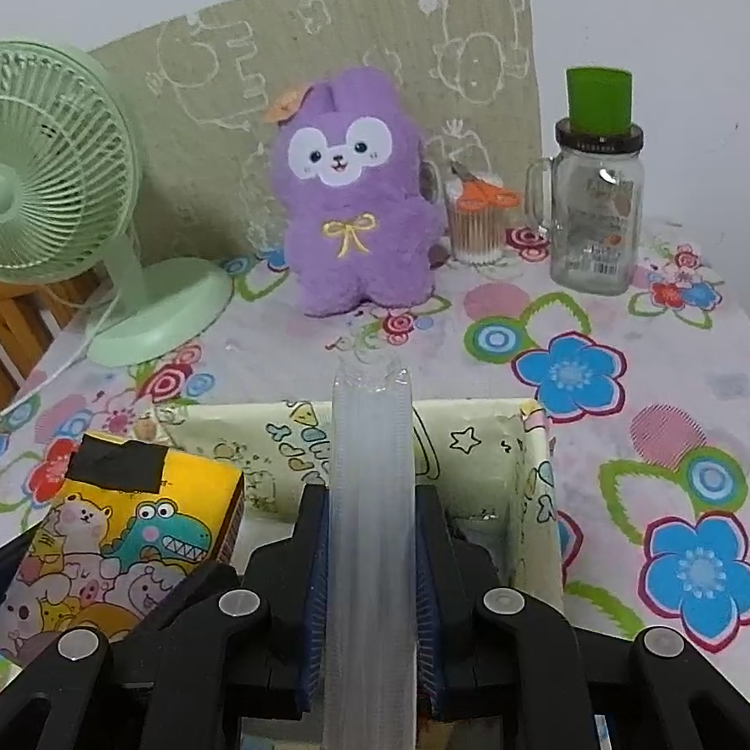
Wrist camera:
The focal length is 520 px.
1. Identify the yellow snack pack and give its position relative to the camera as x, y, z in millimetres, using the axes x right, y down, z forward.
(-59, 37, 122)
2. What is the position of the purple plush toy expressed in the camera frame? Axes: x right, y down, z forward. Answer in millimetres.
(-18, -174, 406)
